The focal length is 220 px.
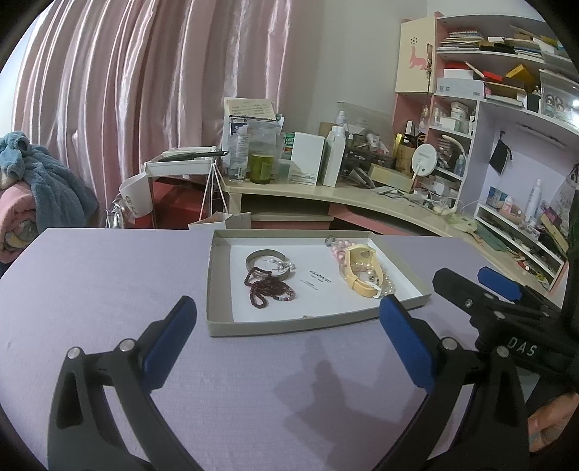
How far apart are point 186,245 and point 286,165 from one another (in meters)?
0.526

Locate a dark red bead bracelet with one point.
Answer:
(266, 288)

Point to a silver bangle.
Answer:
(266, 261)

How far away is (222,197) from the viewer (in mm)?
657

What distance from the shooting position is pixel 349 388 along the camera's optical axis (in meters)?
0.167

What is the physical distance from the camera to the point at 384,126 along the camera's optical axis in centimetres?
105.4

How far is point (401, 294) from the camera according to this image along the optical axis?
0.978 ft

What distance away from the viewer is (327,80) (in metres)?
0.898

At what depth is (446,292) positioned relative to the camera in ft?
0.382

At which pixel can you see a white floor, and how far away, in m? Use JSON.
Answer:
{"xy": [320, 303], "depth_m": 0.268}

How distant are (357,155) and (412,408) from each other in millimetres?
1031

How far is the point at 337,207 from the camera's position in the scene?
0.786m

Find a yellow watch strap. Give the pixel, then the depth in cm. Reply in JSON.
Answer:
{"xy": [362, 270], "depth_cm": 33.7}

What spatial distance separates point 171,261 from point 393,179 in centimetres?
96.1

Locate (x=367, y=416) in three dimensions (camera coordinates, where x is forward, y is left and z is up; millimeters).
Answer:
(140, -70, -160)

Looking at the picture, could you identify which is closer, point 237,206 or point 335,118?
point 237,206

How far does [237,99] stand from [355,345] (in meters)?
0.840

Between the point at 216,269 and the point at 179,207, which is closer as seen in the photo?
the point at 216,269

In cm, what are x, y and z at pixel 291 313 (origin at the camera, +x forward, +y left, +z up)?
(24.8, -0.4, -8.9)

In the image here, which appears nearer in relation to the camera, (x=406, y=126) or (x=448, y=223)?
(x=448, y=223)

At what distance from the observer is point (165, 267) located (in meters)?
0.283
